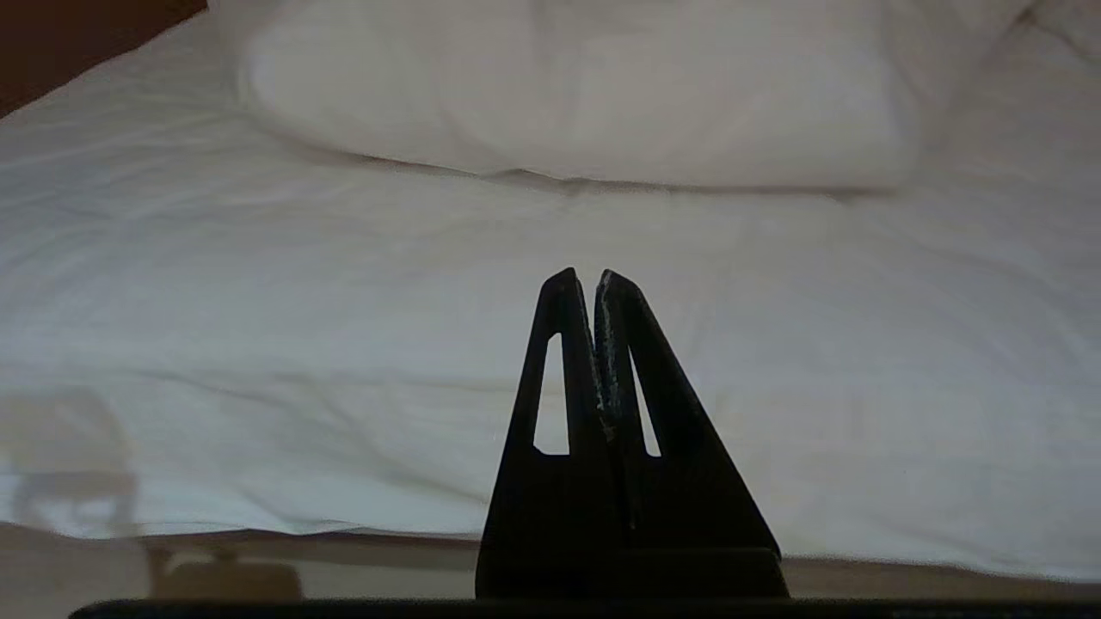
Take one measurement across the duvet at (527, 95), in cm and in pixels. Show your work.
Physical span: about 77.2 cm
Opposite edges: (240, 95), (955, 95)
Apparent span = 955 - 240 = 715 px
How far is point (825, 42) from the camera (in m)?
0.478
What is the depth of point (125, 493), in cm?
59.8
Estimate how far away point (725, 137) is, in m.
0.517
